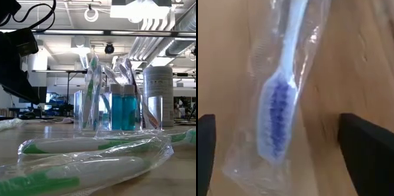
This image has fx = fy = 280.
Along the viewing direction, how far away is the white-and-blue toothbrush at (282, 75)?
1) 2.3 in
2) 4.0 in
2)
does the surface at (209, 137) sit further than 2 in away from the lens
1) Yes
2) No
1)
What's the straight distance from the surface at (302, 118) over to the surface at (247, 143)?
0.9 in
Range to the surface at (239, 143)?
1) 4.3 in
2) 18.1 in
3) 8.8 in
1)
Can you tell how far the surface at (387, 185) is from the camera?
1) 3.2 in
2) 5.6 in
3) 10.0 in
1)
